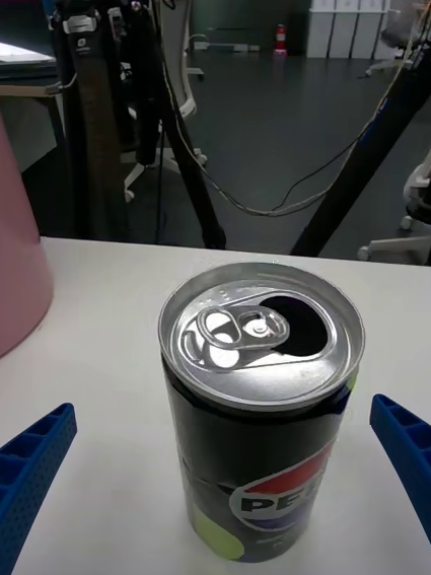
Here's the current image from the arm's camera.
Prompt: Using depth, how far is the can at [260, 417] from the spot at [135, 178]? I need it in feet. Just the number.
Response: 8.1

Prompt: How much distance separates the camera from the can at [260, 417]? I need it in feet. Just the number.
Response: 0.3

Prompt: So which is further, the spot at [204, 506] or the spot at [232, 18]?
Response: spot at [232, 18]

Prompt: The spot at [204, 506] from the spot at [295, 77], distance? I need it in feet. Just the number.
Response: 17.7

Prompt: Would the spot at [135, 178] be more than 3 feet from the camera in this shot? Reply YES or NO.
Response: YES.

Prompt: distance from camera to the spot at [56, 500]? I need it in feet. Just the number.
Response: 0.5

